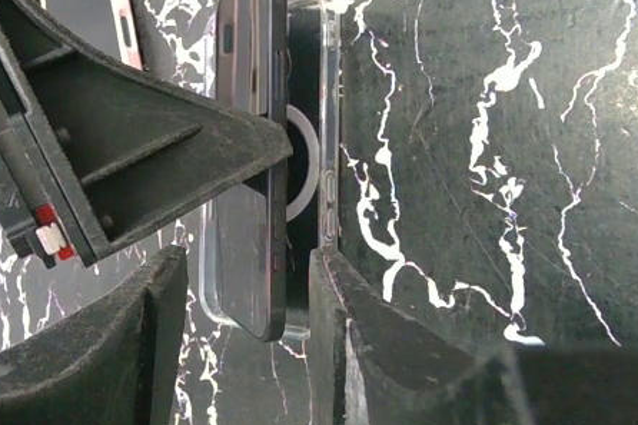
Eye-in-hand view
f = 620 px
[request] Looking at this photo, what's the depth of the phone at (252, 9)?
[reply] 24.6cm
